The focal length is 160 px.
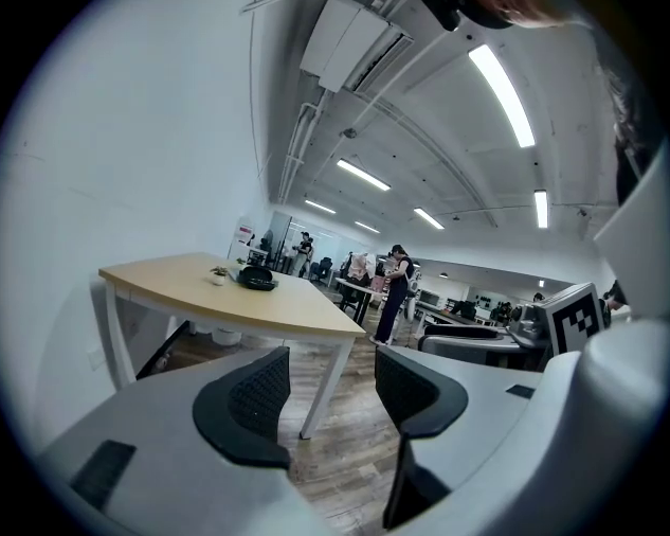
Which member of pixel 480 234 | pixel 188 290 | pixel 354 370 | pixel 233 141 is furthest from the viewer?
pixel 480 234

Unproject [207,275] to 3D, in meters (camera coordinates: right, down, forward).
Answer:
(-0.607, 0.039, 0.644)

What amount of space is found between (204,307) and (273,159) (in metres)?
4.061

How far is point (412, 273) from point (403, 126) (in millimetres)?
2420

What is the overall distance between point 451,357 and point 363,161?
180.05 inches

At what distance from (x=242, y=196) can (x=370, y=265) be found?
2.323m

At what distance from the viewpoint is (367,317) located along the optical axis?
12.233ft

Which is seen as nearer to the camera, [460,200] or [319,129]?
[319,129]

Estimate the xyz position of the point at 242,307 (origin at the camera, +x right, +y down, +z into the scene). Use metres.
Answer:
(-0.308, 0.133, 0.482)

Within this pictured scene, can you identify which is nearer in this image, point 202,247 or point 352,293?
point 202,247

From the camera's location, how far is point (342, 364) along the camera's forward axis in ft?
2.052

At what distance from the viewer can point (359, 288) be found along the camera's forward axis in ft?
7.813

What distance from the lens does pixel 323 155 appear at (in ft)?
12.630

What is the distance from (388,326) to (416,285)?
0.754 meters

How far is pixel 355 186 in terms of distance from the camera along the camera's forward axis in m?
5.075

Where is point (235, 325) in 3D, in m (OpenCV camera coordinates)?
(-0.305, 0.178, 0.427)

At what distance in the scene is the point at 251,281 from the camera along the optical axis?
71.8 centimetres

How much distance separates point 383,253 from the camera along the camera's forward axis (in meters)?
5.782

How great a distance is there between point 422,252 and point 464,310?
2.513 metres

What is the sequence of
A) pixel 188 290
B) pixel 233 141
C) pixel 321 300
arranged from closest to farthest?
pixel 188 290
pixel 321 300
pixel 233 141

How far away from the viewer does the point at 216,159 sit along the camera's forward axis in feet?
3.119

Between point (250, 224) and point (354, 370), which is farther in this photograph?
point (250, 224)

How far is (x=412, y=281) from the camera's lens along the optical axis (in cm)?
226.4
